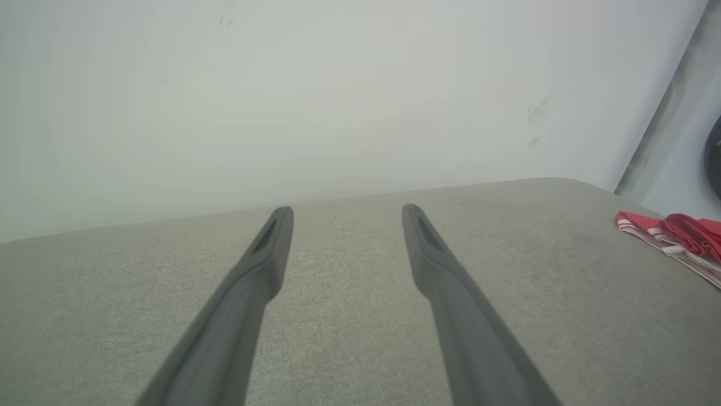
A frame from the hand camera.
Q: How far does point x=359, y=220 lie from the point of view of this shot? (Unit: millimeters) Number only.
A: 380
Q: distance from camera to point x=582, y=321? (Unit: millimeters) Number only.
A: 242
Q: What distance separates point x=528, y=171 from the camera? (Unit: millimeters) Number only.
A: 791
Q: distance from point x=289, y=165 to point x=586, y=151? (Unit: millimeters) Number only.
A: 891
